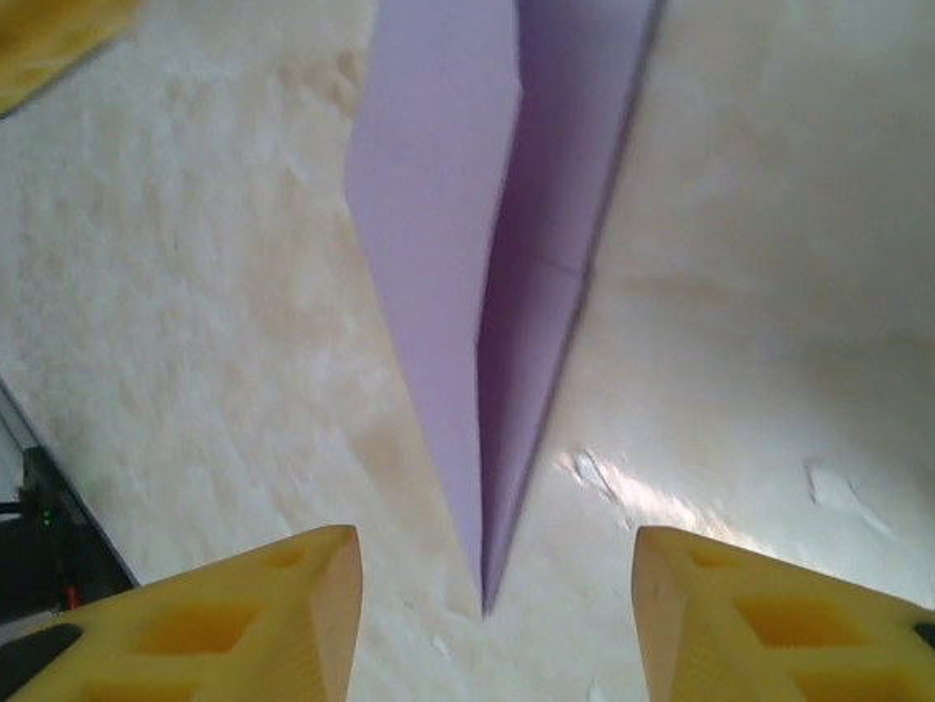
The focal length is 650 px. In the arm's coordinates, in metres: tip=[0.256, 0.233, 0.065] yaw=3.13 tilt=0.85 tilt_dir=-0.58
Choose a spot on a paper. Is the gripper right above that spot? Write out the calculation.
Paper: at (478, 184)
Going straight down, the gripper lands at: (680, 478)
Error right in the image ≈ -0.056 m
Error up in the image ≈ 0.066 m
Image right, in the arm's axes = (cos(yaw), sin(yaw)) = (cos(3.13), sin(3.13)) = (-1.000, 0.012)
Image up, in the arm's axes = (-sin(yaw), cos(yaw)) = (-0.012, -1.000)
Move = error right · image right + error up · image up = -0.056 · (-1.000, 0.012) + 0.066 · (-0.012, -1.000) = (0.055, -0.067) m
Target = tip + move = (0.256, 0.233) + (0.055, -0.067) = (0.311, 0.166) m
Length of the move = √(0.055² + (-0.067)²) = 0.087 m
Lined up (within 0.02 m)? 0.087 ≥ 0.02, so no
